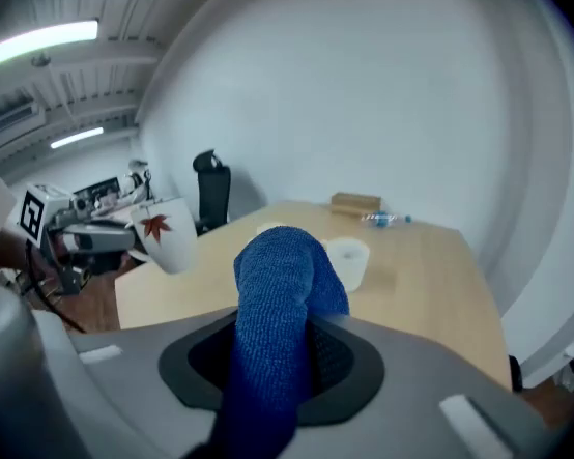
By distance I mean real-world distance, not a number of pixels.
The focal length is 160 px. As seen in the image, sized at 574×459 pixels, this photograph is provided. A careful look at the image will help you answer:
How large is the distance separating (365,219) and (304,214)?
0.946ft

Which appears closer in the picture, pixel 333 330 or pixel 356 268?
pixel 333 330

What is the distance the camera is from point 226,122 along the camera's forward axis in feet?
3.50

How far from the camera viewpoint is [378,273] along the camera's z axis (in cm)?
37.4

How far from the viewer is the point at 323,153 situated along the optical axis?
2.661 feet

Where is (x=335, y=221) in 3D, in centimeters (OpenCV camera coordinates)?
(21.6, -3.7, 69.1)

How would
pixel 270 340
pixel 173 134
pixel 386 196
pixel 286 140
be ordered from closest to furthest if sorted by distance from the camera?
pixel 270 340 < pixel 386 196 < pixel 286 140 < pixel 173 134

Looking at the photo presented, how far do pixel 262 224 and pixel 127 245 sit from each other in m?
0.57

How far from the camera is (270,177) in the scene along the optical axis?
3.519 ft

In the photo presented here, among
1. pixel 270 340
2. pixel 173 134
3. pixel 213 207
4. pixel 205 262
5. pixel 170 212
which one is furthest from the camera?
pixel 173 134

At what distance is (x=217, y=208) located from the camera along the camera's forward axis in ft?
3.68

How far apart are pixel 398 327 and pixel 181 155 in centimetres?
232.8

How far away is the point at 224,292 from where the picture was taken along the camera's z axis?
0.34 m

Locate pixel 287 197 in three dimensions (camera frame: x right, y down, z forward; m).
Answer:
(0.005, -0.220, 1.063)

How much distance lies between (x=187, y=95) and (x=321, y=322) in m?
2.07

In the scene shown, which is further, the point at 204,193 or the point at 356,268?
the point at 204,193

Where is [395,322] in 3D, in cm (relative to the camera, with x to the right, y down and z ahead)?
(21.0, 17.6, 24.4)

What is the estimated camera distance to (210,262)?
457mm

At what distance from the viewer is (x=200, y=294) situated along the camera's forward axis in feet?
1.10

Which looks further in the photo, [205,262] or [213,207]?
[213,207]

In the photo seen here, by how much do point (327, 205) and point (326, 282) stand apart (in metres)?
0.83

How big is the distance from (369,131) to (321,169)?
1.046 feet

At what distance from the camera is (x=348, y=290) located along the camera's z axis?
13.10 inches
